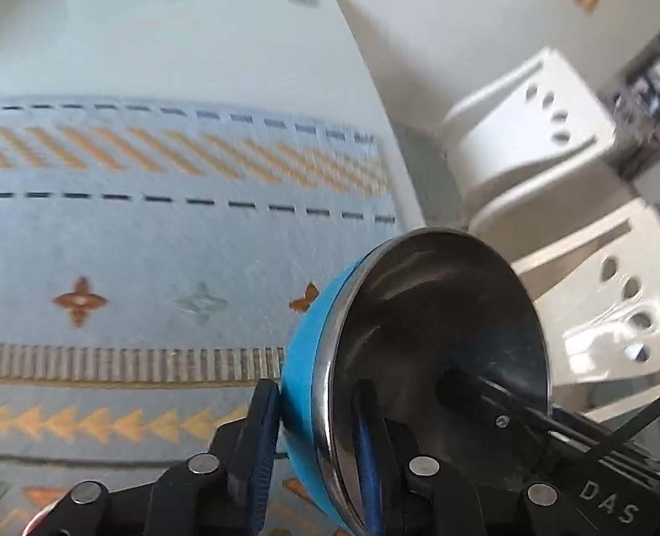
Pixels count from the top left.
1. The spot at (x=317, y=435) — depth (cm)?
about 8.9 centimeters
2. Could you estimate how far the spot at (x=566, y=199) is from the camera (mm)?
about 2606 millimeters
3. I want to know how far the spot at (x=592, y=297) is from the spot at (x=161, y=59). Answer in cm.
about 83.2 centimeters
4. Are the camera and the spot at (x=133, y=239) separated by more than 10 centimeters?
yes
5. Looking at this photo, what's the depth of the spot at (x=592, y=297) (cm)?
about 64.1 centimeters
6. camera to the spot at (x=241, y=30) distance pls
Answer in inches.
about 20.5 inches
